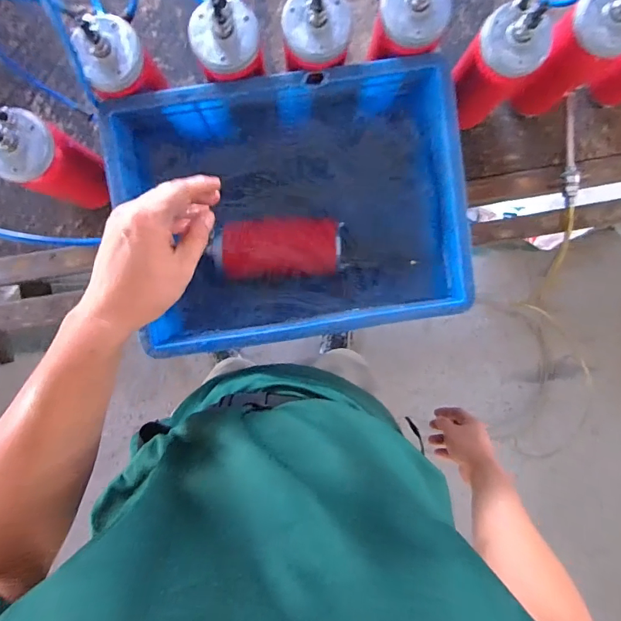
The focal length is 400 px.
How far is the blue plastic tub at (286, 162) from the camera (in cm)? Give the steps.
Opposite edges: (110, 202), (460, 148)
True size ≈ 45.3 cm
Apparent size = √((460 − 110)² + (202 − 148)²) = 354 px
Distance from the camera = focal length × true size ÷ apparent size = 400 × 45.3 ÷ 354 = 51.2 cm
